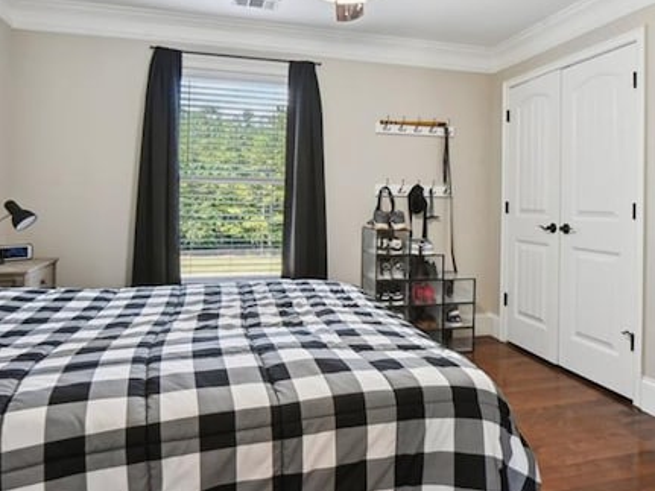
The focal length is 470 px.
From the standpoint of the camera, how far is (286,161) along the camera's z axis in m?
3.65

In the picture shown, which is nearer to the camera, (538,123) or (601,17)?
(601,17)

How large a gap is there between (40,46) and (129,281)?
69.7 inches

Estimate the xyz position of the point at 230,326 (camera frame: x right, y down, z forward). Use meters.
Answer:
(-0.36, 0.29, 1.75)

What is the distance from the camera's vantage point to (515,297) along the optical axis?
12.8ft

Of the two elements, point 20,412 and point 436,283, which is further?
point 436,283

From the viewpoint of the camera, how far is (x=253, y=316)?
6.16ft

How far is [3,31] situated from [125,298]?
7.37ft

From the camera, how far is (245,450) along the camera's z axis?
3.73 ft

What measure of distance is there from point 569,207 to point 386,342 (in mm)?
2370

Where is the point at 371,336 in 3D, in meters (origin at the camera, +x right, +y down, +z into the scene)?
(0.15, 0.31, 1.61)

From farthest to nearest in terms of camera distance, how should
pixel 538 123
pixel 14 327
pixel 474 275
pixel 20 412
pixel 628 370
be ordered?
pixel 474 275 → pixel 538 123 → pixel 628 370 → pixel 14 327 → pixel 20 412

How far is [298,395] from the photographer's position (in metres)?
1.20

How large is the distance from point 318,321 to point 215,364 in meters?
0.55

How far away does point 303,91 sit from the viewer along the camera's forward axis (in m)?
3.61

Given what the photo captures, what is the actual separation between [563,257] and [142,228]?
3.05 meters

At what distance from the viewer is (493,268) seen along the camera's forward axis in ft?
13.6

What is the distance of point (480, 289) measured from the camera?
4244 mm

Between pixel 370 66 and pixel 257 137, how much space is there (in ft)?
3.70

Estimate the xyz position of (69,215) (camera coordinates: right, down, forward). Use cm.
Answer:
(-185, -22, 339)

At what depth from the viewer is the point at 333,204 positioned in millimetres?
3828

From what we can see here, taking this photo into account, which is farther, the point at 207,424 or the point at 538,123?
the point at 538,123

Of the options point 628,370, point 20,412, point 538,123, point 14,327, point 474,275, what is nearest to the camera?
point 20,412
